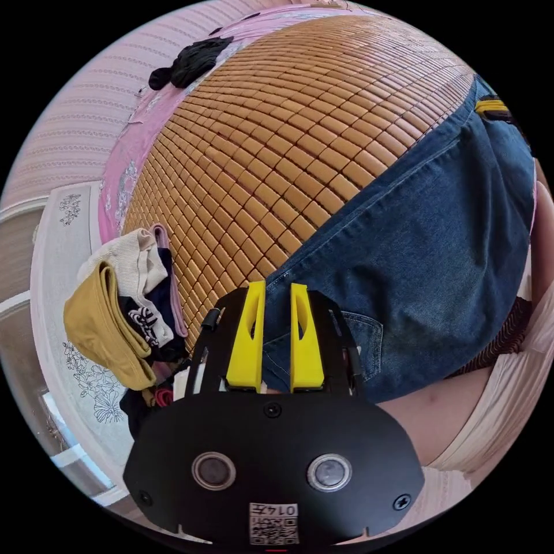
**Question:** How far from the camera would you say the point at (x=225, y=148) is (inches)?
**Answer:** 8.9 in.

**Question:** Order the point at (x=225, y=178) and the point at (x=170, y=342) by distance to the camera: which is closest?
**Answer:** The point at (x=225, y=178).

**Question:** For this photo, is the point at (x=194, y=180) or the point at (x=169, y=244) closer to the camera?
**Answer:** The point at (x=194, y=180).

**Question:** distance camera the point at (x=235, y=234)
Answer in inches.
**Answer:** 9.9 in.

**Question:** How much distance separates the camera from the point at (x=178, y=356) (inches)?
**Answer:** 13.7 in.

